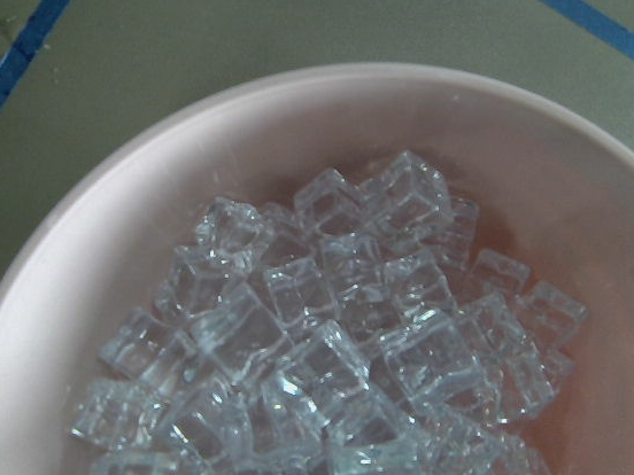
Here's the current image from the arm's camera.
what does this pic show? A pale pinkish bowl full of clear cubes sits on a grey-green surface with strips of blue tape near the top corners.
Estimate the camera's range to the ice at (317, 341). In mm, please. 173 mm.
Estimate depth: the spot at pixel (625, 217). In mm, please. 144 mm.
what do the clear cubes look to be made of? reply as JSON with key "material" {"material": "clear plastic or ice"}
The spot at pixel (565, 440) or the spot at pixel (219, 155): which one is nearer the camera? The spot at pixel (219, 155).
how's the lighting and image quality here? dim, a bit soft and grainy
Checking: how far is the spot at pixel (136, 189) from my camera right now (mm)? 152 mm.
